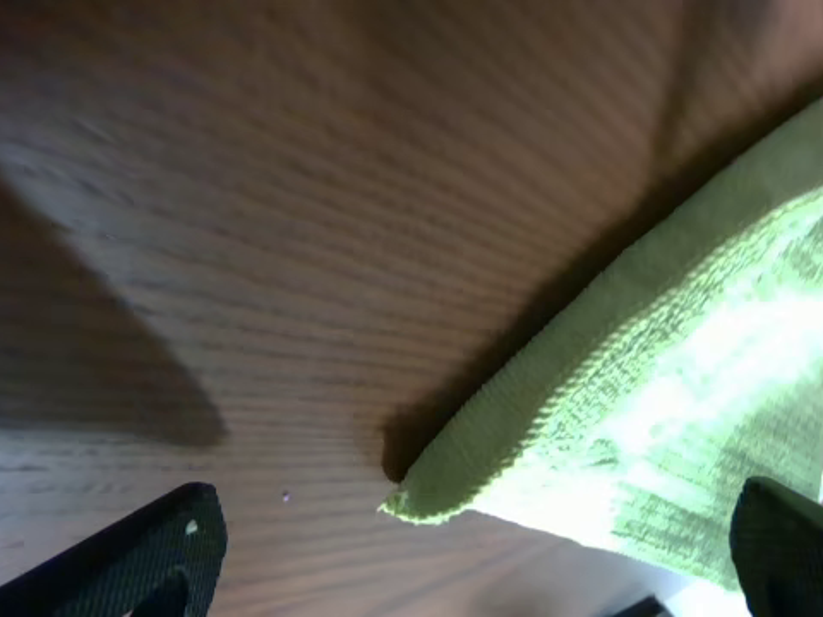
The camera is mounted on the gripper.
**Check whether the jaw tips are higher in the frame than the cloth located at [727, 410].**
no

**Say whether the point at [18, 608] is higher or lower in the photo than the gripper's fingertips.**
lower

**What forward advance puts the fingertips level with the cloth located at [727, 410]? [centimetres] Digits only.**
14.1

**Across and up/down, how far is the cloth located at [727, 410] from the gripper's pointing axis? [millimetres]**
right 122, then down 84

